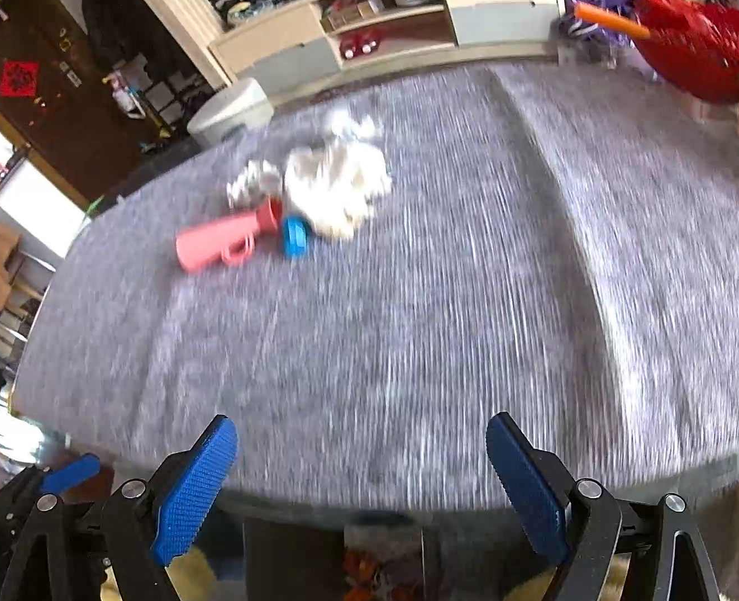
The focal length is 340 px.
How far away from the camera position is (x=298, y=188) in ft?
0.736

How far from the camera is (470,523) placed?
0.407ft

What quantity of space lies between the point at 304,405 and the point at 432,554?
1.211ft

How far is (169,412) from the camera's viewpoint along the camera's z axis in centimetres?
20.3

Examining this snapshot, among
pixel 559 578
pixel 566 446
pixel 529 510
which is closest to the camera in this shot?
pixel 559 578

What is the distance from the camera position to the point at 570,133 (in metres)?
0.221

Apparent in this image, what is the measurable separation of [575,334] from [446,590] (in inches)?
17.76

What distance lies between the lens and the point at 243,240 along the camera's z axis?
25.3 cm

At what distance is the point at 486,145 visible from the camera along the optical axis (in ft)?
0.782

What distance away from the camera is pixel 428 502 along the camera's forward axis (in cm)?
13.1

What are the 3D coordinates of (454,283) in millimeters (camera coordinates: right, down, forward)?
(47, -10, 186)

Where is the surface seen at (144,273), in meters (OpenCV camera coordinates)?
(-0.238, -0.033, 0.310)

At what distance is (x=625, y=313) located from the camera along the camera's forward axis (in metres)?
0.140

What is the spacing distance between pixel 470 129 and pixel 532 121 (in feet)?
0.177

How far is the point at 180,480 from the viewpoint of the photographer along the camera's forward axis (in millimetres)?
69

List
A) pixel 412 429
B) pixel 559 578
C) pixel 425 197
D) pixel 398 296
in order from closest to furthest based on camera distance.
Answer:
pixel 559 578
pixel 412 429
pixel 398 296
pixel 425 197

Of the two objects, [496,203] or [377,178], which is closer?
[496,203]

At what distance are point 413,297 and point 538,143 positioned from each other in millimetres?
159

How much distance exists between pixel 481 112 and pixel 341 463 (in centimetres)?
29.7

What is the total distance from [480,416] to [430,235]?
0.374 feet

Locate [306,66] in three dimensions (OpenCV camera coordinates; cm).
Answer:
(-26.4, -103.5, 123.9)

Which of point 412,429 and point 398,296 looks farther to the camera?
point 398,296

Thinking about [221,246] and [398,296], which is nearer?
[398,296]
